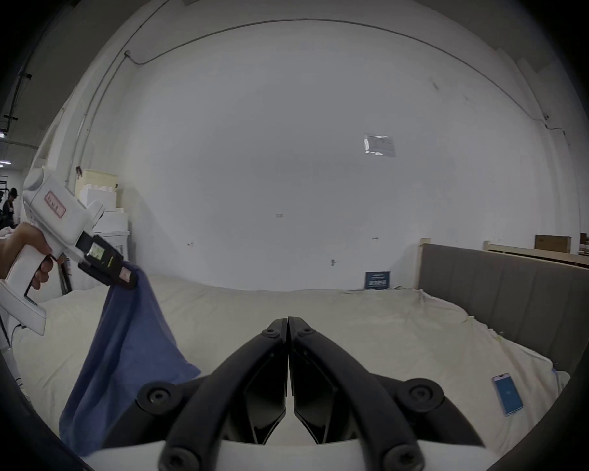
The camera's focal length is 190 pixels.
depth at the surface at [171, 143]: 45.9 inches
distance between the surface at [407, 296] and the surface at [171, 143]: 77.3 inches
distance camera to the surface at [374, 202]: 43.0 inches
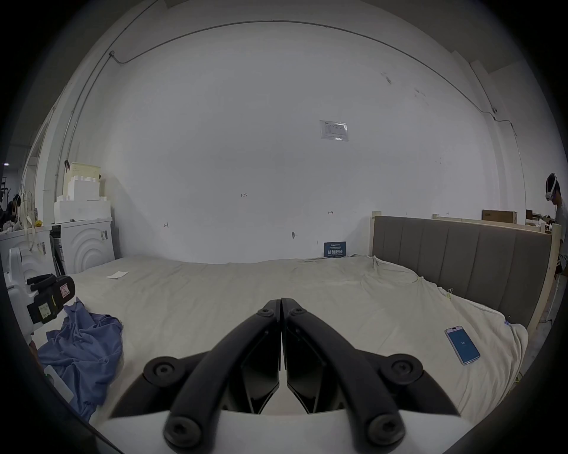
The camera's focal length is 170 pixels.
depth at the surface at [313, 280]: 30.3 inches
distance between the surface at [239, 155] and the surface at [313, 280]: 37.0 inches
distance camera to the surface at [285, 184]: 44.4 inches
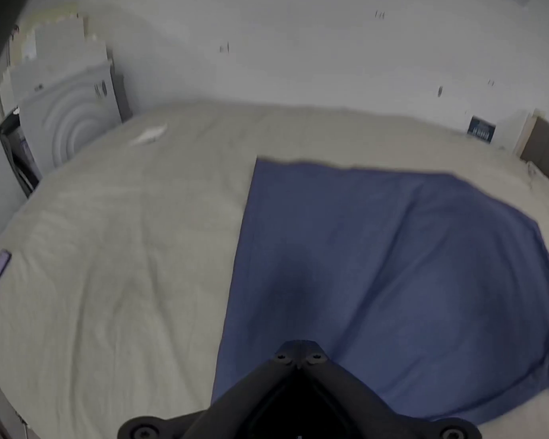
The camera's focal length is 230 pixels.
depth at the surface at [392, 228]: 12.2 inches
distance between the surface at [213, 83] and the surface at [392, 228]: 40.7 inches
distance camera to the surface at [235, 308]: 8.9 inches
